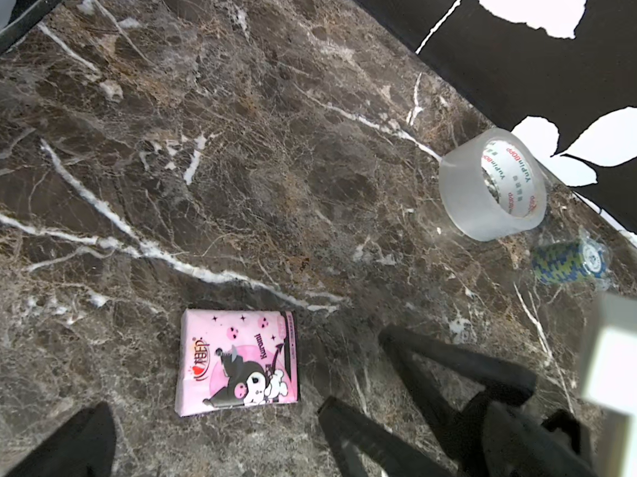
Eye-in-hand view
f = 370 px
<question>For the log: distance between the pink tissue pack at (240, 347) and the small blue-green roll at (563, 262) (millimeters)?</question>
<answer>About 338 mm, straight-line.</answer>
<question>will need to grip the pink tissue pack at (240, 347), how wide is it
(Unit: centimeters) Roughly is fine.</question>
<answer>It measures about 7 cm.</answer>
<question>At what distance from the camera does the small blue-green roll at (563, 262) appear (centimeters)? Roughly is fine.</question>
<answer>37 cm or so.</answer>
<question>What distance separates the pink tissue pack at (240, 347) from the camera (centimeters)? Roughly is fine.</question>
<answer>Roughly 22 cm.</answer>
